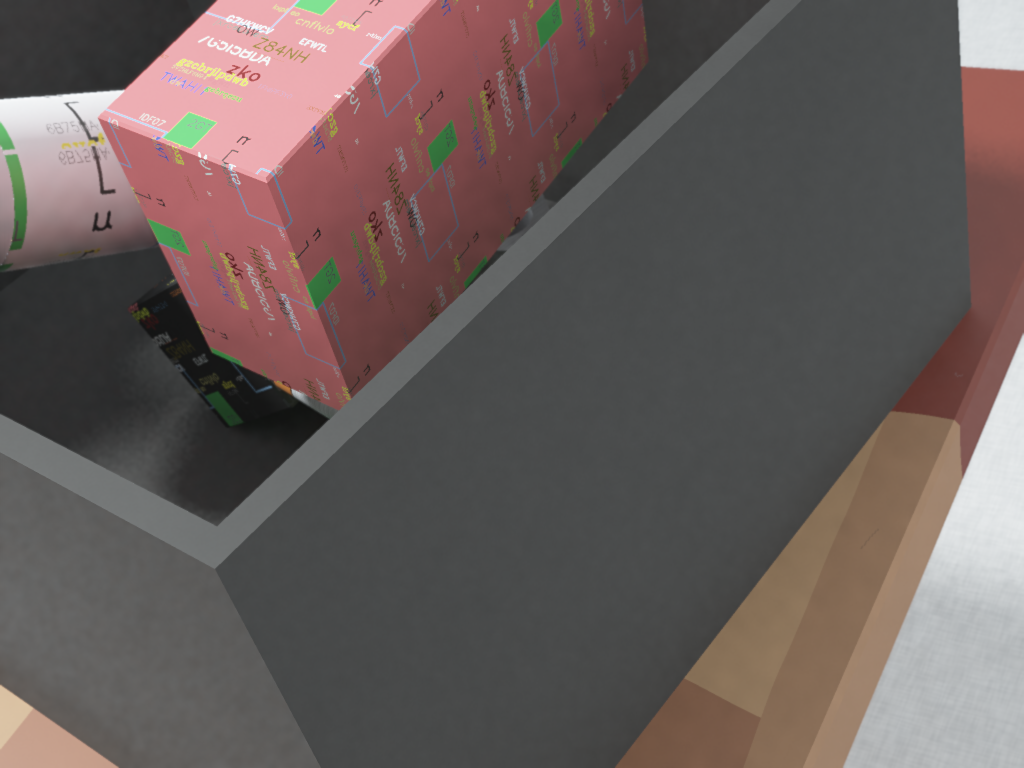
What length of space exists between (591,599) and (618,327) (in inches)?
2.99

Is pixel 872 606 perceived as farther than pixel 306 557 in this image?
Yes

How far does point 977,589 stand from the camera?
1248 millimetres

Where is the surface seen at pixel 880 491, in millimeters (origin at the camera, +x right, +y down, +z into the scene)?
(119, 35, 499)

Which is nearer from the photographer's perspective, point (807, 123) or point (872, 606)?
point (807, 123)

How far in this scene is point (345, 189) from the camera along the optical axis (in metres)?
0.398

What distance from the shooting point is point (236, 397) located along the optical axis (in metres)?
0.566

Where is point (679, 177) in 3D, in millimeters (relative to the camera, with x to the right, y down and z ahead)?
(41, -51, 382)

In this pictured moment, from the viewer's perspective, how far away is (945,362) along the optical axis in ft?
1.756

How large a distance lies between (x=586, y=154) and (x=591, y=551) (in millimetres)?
259

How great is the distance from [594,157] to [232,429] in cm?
17.9

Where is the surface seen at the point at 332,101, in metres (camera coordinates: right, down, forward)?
(-0.044, -0.070, 0.384)

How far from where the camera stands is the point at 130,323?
0.659 meters

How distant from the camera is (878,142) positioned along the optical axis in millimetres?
459

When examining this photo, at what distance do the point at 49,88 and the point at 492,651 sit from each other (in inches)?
16.59

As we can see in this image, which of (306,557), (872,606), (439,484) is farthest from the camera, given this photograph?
(872,606)

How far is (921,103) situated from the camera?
18.67 inches

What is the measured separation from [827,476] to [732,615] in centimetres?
5.9

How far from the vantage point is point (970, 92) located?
0.650 meters

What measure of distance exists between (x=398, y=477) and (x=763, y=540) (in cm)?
18.0

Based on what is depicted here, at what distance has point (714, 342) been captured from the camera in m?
0.418

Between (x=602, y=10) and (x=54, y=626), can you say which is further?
(x=602, y=10)

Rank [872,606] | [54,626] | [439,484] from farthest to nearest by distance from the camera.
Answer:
[872,606] → [54,626] → [439,484]
